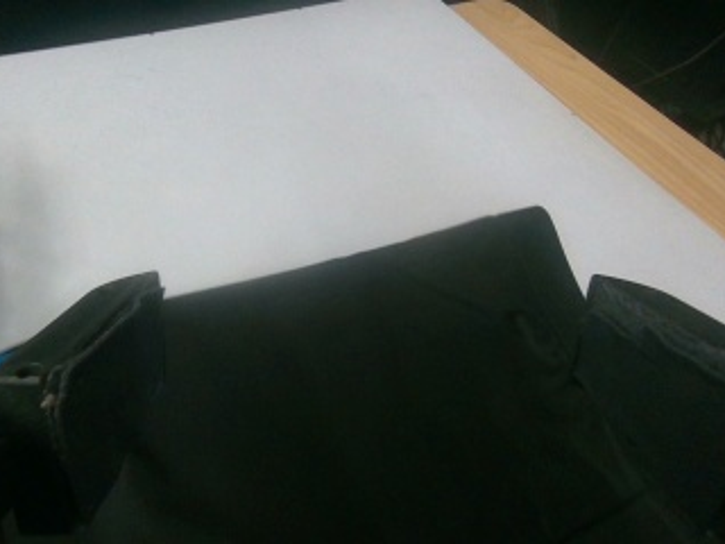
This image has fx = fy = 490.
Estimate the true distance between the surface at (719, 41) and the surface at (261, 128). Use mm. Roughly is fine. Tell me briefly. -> About 1328 mm, straight-line.
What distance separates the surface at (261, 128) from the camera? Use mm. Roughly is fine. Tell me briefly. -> 310 mm from the camera.
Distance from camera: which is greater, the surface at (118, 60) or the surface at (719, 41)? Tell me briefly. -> The surface at (719, 41) is farther.
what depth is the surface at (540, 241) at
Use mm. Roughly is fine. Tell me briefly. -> Approximately 258 mm.
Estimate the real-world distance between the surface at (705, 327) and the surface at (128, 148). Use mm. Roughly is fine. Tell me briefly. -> Straight line: 296 mm.
